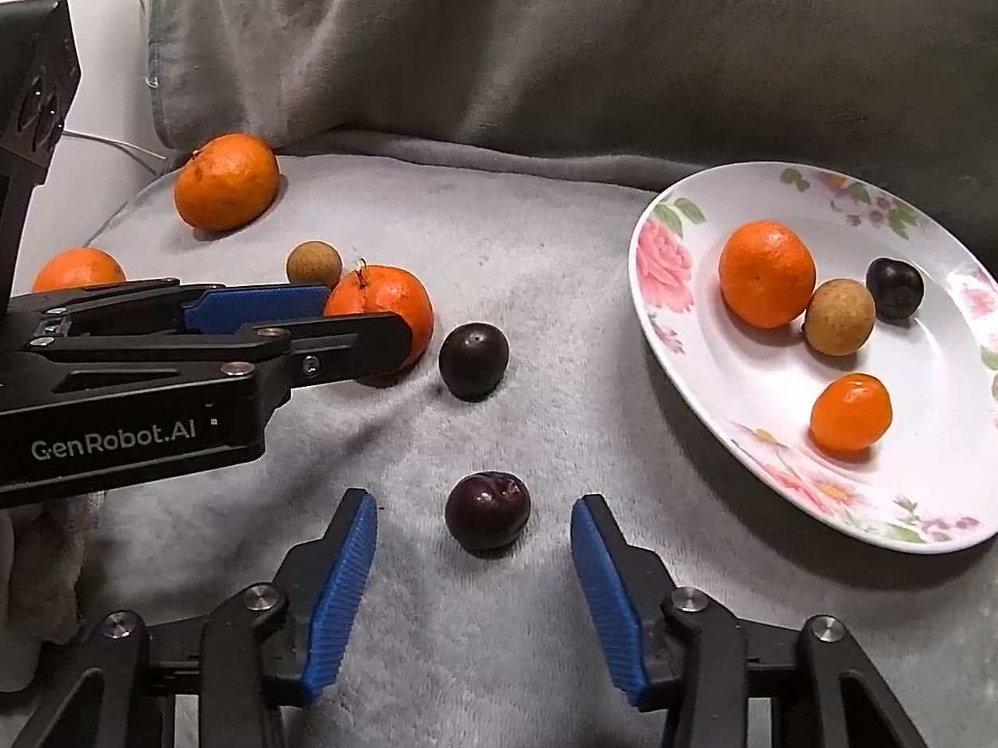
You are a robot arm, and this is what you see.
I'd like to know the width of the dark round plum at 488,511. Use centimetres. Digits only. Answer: 2.1
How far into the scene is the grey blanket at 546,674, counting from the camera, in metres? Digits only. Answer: 0.106
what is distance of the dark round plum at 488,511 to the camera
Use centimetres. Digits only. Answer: 12.2
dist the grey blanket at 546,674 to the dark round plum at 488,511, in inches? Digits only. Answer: 1.8
